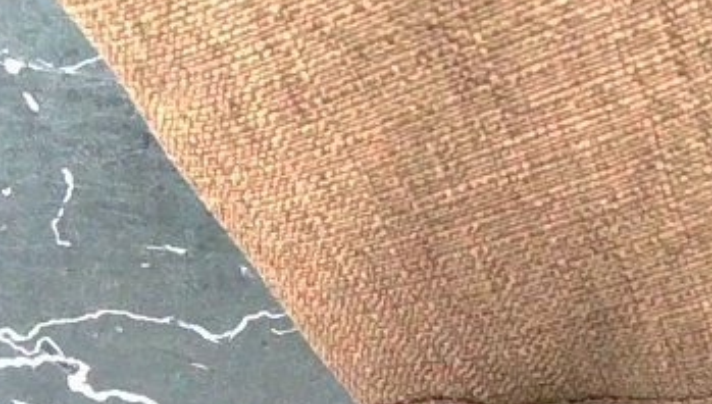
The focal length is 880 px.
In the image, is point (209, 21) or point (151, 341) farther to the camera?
point (151, 341)

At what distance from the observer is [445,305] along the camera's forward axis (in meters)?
0.11

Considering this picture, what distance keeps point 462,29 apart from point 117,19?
0.129ft

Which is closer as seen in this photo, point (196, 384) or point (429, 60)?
point (429, 60)

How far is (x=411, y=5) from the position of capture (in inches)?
3.89

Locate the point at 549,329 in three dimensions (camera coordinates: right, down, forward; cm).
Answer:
(2.5, 1.6, 10.9)

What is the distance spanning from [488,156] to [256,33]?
0.03 meters

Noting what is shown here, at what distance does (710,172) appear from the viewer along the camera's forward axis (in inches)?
3.88

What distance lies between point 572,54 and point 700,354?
4.1 centimetres

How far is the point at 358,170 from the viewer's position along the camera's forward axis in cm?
10.8

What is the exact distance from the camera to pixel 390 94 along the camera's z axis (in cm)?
10.3

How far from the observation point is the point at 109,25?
0.11 m

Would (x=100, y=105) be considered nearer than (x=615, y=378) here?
No

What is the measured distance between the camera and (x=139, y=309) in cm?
15.4

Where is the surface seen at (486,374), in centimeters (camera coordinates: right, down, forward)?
(1.7, 2.3, 11.6)

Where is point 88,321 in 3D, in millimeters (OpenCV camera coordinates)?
(-44, 20, 156)

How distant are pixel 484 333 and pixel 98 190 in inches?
2.69

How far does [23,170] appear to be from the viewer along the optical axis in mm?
149

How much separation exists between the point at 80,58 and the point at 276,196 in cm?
4.6

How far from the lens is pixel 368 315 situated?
0.12 metres

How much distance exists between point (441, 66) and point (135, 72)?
3.7 cm
